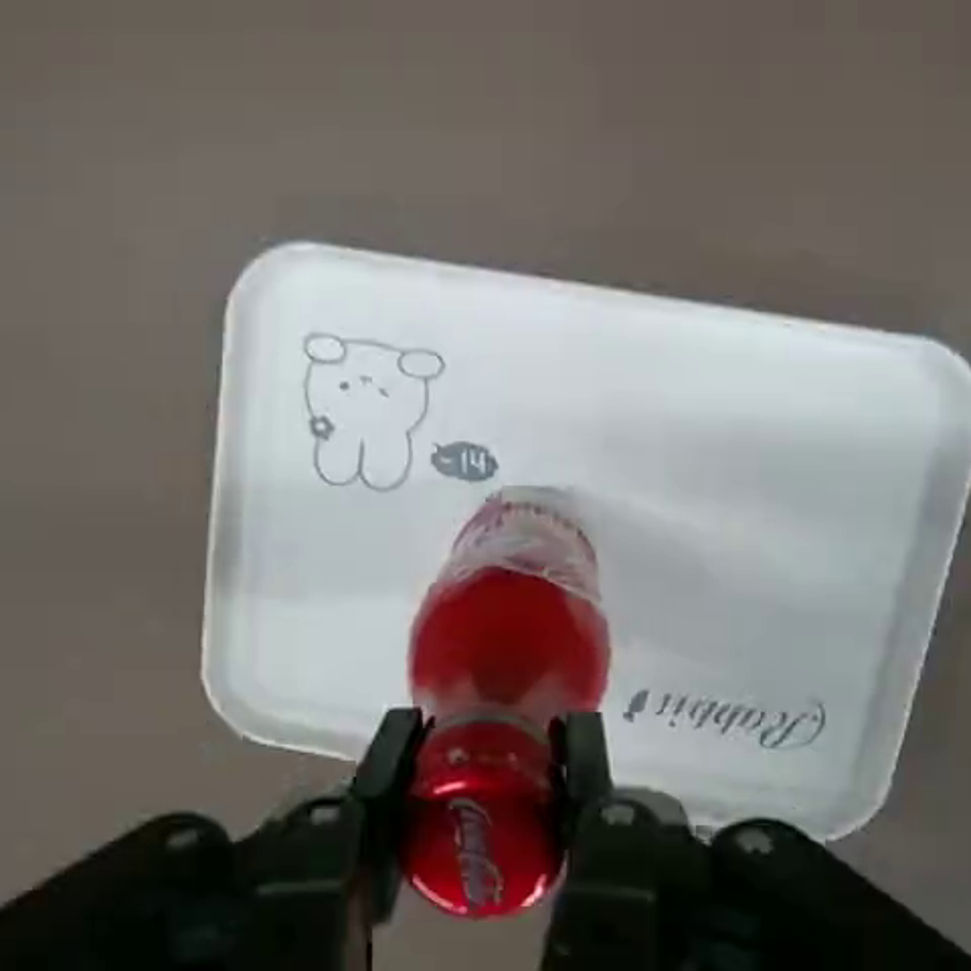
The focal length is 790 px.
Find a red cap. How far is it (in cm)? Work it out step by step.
Position in the image: (482, 848)
Edges: (474, 914), (499, 718)
Apparent size = √((499 − 474)² + (914 − 718)²) = 198 px
Real size ≈ 3.1 cm
Distance = focal length × real size / apparent size = 790 × 3.1 / 198 = 12.4 cm
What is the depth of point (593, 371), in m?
0.32
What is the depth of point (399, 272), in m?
0.32
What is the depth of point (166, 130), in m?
0.32
